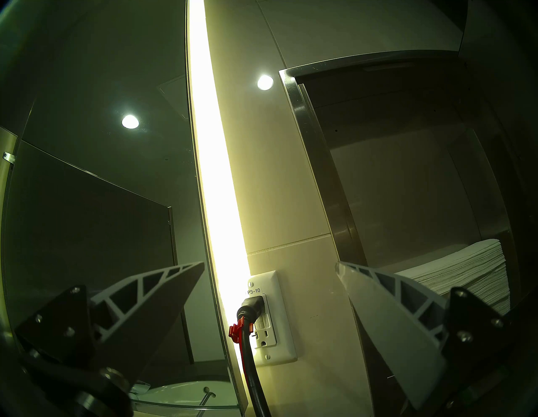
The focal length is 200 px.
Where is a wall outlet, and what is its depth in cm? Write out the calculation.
Position in the image: (271, 341)
Endpoints: (256, 275), (277, 364)
Size in the image = sqrt((277 - 256)^2 + (364 - 275)^2) = 91 px
Physical size ≈ 12.1 cm
Depth = focal length * physical size / size in the image = 200 * 12.1 / 91 = 26.6 cm
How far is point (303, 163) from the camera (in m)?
0.31
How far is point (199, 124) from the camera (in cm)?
32.9
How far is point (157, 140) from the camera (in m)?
1.46
